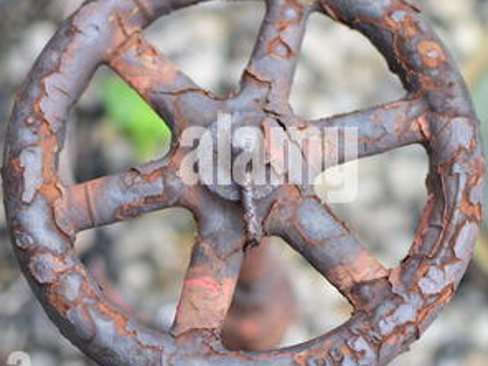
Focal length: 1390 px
max dimension of the wheel spoke near column 211, row 266 = 5 cm
depth reading for the wheel spoke near column 211, row 266 = 59 cm
the metal handwheel near column 243, row 203 camera distance = 58 cm
the center nut near column 238, row 157 span across = 4 cm
distance between the metal handwheel near column 243, row 203 and the center nut near column 238, row 157 = 2 cm
range to the center nut near column 238, row 157 = 58 cm
